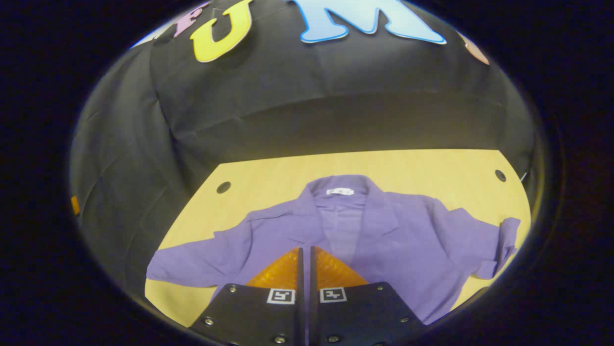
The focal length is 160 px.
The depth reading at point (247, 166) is 22 inches.
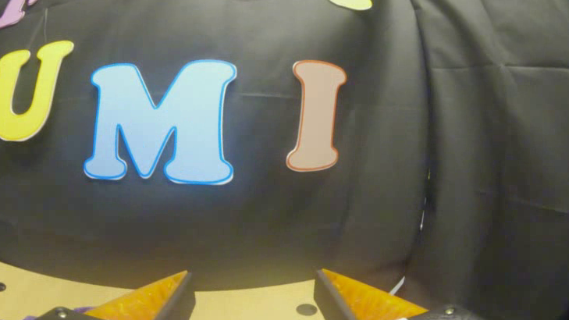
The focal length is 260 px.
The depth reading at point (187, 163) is 21 inches.
